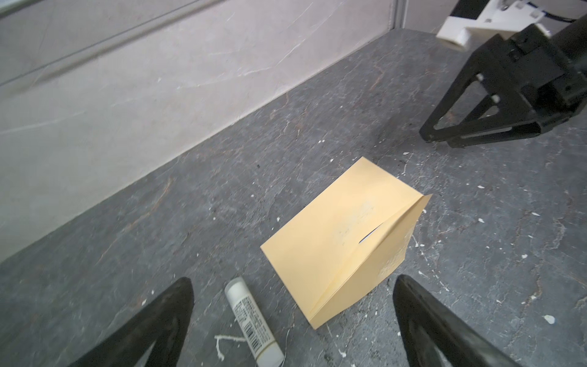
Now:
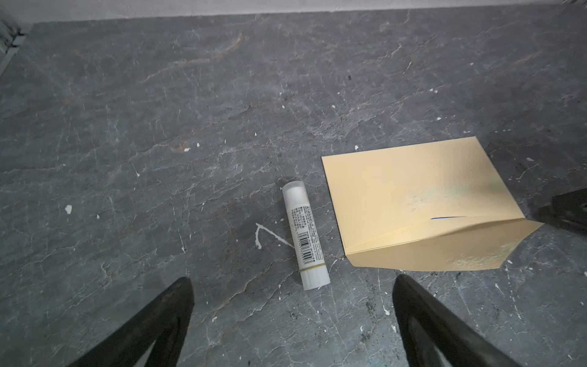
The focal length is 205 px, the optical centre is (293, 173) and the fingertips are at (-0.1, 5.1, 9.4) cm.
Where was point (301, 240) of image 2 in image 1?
[247, 332]
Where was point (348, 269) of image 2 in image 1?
[300, 332]
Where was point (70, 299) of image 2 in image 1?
out of view
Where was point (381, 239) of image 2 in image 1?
[331, 285]
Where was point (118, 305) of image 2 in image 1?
out of view
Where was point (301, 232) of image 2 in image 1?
[245, 325]
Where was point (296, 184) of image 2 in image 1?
[234, 282]
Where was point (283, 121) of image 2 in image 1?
[217, 230]
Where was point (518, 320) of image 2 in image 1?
[447, 294]
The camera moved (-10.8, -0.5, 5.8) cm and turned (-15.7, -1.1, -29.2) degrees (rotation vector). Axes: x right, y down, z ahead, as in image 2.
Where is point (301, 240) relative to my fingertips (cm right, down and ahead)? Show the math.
In image 1: (247, 332)
Lens distortion: small
Without the rotation = (247, 332) rotated by (15.7, 1.1, 29.2) degrees = (208, 224)
Disparity in x = 208 − 301 = -93 px
Pixels from centre = 208 − 293 = -85 px
Depth = (focal length × move right − pixels from centre × move ahead) ÷ disparity = (205 × (-10.8) − (-85) × 5.8) ÷ (-93) = (-2214 − (-493)) ÷ (-93) = -1721 ÷ (-93) = 18.5 cm
Right of the camera ≈ 0.7 cm
Down from the camera ≈ 5.6 cm
Offset = (right, down, depth) − fingertips = (0.7, 5.6, 18.5) − (-0.1, 5.1, 9.4) = (0.8, 0.5, 9.1) cm
Would the fingertips close on that exact spot? no
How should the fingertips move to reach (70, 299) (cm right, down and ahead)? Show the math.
In image 1: out of view, so can't triangulate
Depth ≈ 18.5 cm
Right of the camera ≈ -20.1 cm
Down from the camera ≈ 10.6 cm
Offset = (right, down, depth) − fingertips = (-20.1, 10.6, 18.5) − (-0.1, 5.1, 9.4) = (-20.0, 5.5, 9.1) cm
Would the fingertips close on that exact spot? no
